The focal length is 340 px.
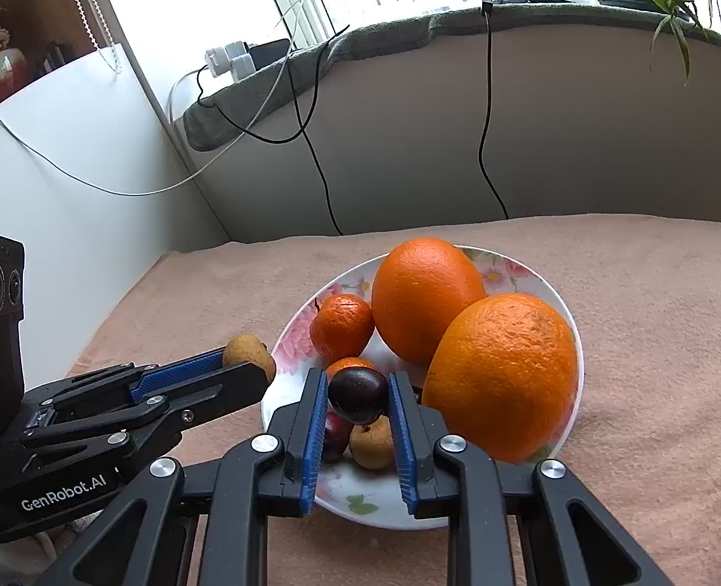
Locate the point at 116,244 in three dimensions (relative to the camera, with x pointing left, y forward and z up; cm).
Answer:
(37.4, 41.2, 7.6)

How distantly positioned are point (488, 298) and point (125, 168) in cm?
55.3

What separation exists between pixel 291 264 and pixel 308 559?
0.265 metres

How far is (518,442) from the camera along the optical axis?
0.096 m

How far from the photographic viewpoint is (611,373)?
0.485ft

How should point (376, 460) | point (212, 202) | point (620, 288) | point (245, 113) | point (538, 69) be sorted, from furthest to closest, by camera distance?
point (212, 202) > point (245, 113) > point (538, 69) > point (620, 288) > point (376, 460)

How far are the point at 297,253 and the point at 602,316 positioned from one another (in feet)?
0.935

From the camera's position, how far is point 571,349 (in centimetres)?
10.2

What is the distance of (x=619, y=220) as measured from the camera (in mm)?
225

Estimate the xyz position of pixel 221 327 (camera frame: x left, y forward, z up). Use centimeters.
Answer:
(13.3, 29.9, -3.3)

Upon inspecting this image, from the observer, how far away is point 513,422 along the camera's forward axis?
0.093 m

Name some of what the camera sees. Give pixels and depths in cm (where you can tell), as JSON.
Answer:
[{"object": "small pear-like fruit", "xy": [373, 441], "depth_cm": 14.2}, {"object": "dark plum", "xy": [358, 394], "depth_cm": 11.7}, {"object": "reddish fruit", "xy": [335, 436], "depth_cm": 15.0}, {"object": "pink-covered worktop", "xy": [677, 387]}, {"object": "mandarin", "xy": [342, 327], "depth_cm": 18.5}]

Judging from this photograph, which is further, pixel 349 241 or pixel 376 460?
pixel 349 241

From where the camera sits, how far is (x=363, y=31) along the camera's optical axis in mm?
302

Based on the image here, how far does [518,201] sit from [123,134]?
60.3 centimetres

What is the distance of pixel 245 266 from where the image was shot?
1.188 feet

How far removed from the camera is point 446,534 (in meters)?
0.123

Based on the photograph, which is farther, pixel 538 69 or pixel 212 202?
pixel 212 202
